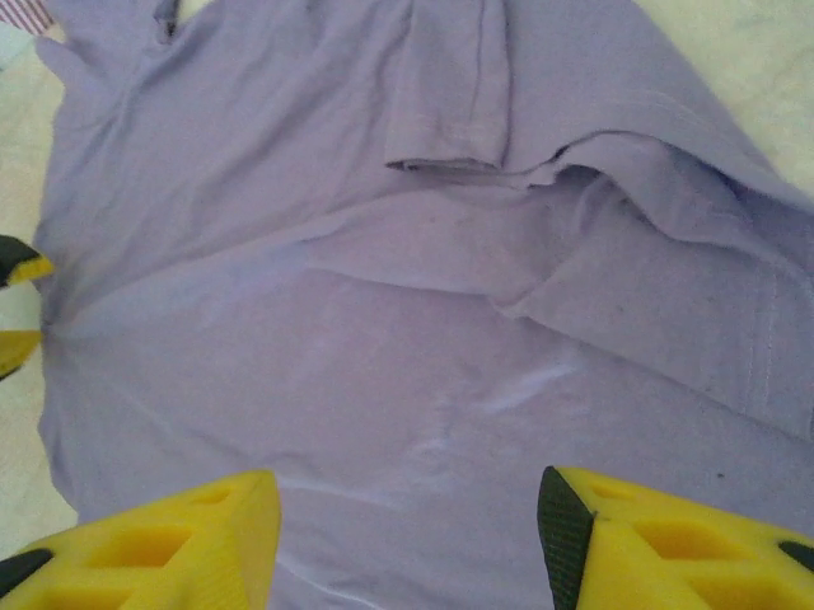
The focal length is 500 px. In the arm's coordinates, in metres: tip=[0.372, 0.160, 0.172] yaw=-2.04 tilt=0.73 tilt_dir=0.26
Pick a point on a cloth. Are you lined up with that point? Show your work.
Cloth: pixel (439, 250)
Going straight down, the gripper lands at: (584, 399)
Offset right in the image ≈ -0.071 m
Offset up in the image ≈ 0.075 m
Image right, in the arm's axes = (cos(yaw), sin(yaw)) = (cos(-2.04), sin(-2.04)) = (-0.452, -0.892)
Image up, in the arm's axes = (-sin(yaw), cos(yaw)) = (0.892, -0.452)
Move = offset right × image right + offset up × image up = -0.071 × (-0.452, -0.892) + 0.075 × (0.892, -0.452) = (0.099, 0.029) m
Goal = tip + move = (0.372, 0.160) + (0.099, 0.029) = (0.471, 0.189) m
Distance to move = √(0.099² + 0.029²) = 0.103 m
Lined up (within 0.02 m)? 0.103 ≥ 0.02, so no
